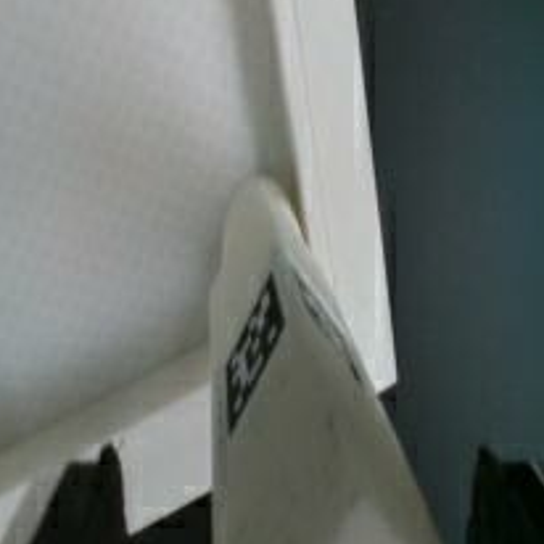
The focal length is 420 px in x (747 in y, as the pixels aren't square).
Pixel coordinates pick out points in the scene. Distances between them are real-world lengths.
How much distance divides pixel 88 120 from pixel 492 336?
20.0cm

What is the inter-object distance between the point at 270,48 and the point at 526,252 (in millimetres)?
140

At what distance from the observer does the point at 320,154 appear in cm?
15.9

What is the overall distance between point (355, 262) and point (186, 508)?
0.367 feet

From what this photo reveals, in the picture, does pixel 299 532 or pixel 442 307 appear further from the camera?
pixel 442 307

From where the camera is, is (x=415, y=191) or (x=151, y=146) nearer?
(x=151, y=146)

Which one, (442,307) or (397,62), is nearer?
(397,62)

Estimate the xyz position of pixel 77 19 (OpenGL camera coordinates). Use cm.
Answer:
(-7.6, 5.5, -16.3)

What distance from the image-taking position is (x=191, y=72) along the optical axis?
0.564 ft

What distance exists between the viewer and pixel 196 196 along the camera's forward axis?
182 millimetres

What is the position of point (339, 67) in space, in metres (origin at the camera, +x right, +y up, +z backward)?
(0.025, 0.043, -0.154)

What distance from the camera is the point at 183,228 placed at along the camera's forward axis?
0.18 meters

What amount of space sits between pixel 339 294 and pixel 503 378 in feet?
0.36

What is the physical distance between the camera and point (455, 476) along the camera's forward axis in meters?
0.23

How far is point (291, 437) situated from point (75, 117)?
0.14m

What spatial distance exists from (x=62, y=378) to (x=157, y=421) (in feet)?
0.17

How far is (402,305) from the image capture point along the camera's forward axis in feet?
0.68

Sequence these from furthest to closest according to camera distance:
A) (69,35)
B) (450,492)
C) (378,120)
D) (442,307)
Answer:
(450,492) > (442,307) > (378,120) > (69,35)

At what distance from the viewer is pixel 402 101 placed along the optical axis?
0.19m

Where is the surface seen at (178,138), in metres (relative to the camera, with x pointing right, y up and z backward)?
(-0.040, 0.032, -0.176)

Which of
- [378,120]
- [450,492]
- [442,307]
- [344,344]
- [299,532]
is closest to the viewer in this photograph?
[299,532]

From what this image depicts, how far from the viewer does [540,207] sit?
204mm

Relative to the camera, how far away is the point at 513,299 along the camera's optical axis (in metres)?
0.21
